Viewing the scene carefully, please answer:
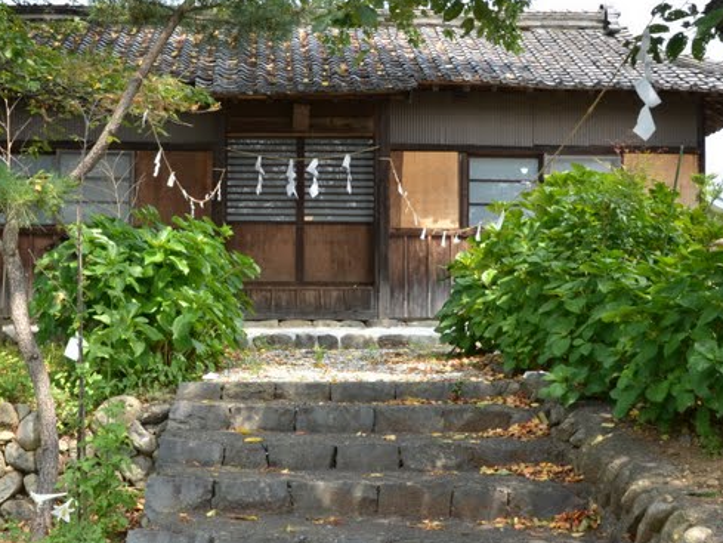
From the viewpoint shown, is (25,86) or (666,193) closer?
(666,193)

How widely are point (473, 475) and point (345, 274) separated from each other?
273 inches

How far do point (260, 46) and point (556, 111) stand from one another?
360 cm

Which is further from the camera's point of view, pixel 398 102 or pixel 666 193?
pixel 398 102

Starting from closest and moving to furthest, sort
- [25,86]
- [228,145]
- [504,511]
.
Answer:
[504,511]
[25,86]
[228,145]

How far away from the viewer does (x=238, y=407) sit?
609cm

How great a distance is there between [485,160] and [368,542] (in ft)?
27.2

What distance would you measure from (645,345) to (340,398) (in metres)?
2.29

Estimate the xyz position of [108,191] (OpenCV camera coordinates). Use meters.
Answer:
(-3.00, -0.95, 12.08)

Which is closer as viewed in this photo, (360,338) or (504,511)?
(504,511)

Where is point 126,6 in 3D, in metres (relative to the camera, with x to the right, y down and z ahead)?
(-1.32, -1.48, 5.73)

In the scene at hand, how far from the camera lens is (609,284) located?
18.3ft

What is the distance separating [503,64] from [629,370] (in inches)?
307

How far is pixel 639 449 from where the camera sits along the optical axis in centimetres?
503

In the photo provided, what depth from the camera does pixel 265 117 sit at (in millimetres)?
12033

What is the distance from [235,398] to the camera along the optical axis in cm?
653

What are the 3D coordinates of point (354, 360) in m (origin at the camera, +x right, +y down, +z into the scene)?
(-0.06, 0.72, 8.37)

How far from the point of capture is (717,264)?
17.0ft

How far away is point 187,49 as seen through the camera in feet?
40.0

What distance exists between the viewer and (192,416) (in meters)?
6.00

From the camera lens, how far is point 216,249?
23.7ft

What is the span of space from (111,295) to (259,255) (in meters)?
5.91

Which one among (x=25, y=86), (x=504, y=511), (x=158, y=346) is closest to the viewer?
(x=504, y=511)
